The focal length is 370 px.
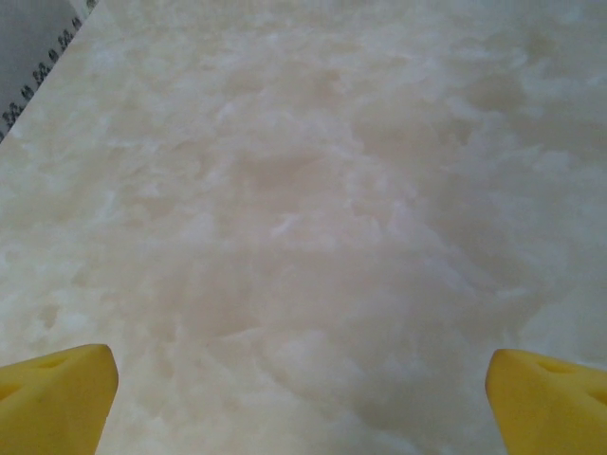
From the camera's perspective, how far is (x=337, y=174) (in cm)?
22.1

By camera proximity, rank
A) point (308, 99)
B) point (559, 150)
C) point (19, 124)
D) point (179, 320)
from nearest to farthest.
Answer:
point (179, 320) < point (559, 150) < point (308, 99) < point (19, 124)

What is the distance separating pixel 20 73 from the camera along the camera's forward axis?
0.363m

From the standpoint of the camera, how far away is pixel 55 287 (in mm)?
208

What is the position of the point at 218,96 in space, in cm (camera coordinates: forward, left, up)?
(27.2, 5.7, 9.8)

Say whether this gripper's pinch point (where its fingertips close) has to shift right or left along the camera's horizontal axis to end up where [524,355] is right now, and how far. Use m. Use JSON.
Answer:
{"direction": "right", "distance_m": 0.051}

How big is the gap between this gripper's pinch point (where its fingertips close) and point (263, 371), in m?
0.085

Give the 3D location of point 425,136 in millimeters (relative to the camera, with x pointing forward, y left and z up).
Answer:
(227, -78, 57)

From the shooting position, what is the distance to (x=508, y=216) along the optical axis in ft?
0.634

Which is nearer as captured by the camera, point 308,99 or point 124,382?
point 124,382

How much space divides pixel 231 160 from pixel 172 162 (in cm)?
4.1

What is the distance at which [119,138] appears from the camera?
0.863 ft

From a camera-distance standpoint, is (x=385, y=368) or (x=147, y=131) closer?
(x=385, y=368)

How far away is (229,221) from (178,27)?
0.711ft

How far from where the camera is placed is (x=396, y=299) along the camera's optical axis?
179 mm

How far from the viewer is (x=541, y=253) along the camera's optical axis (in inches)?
7.13

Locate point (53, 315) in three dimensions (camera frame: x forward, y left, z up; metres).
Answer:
(0.200, 0.132, -0.046)

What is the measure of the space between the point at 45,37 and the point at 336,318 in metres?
0.432

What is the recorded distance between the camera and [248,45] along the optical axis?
0.299m

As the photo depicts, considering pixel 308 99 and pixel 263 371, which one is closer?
pixel 263 371

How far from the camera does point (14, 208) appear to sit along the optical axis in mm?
243

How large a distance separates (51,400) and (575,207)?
0.755ft

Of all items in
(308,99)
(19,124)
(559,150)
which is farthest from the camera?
(19,124)

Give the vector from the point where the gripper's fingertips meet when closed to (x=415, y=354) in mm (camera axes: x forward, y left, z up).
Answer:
(72, -52, -21)

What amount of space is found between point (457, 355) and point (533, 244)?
7.1cm

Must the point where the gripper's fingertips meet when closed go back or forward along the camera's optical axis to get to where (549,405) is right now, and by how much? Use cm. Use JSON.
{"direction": "back", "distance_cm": 2.1}

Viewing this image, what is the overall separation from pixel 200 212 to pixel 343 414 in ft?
0.438
